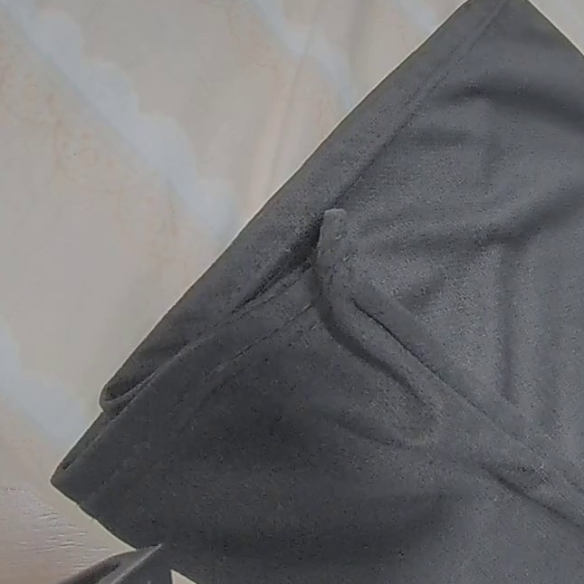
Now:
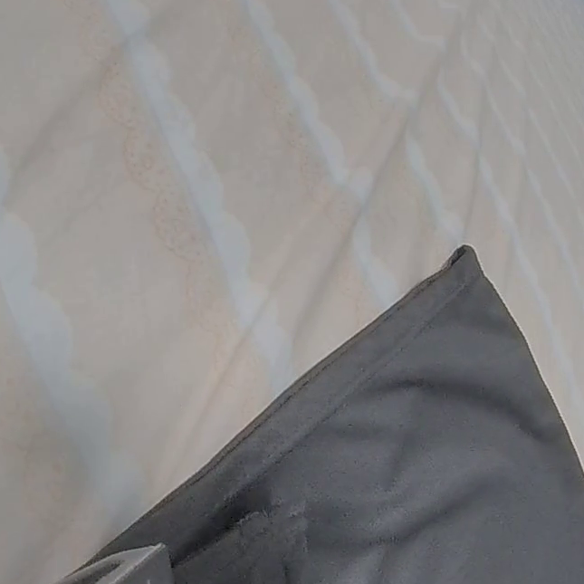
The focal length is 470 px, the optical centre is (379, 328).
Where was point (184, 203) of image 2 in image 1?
out of view
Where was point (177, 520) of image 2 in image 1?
[284, 226]
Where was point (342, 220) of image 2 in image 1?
out of view
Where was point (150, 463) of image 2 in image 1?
[242, 181]
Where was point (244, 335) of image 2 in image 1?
[300, 62]
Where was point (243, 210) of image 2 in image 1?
out of view
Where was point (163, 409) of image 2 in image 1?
[241, 132]
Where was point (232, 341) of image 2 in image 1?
[290, 68]
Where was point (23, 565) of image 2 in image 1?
[137, 304]
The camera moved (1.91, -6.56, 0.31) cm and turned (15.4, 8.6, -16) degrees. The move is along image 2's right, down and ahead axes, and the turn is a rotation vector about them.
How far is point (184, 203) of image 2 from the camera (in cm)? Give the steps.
Same point in image 1: out of view, so can't triangulate
Estimated depth ~ 17.0 cm
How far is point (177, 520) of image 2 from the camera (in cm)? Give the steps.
Same point in image 1: (284, 226)
Lens distortion: too large to triangulate
Estimated depth ~ 13.9 cm
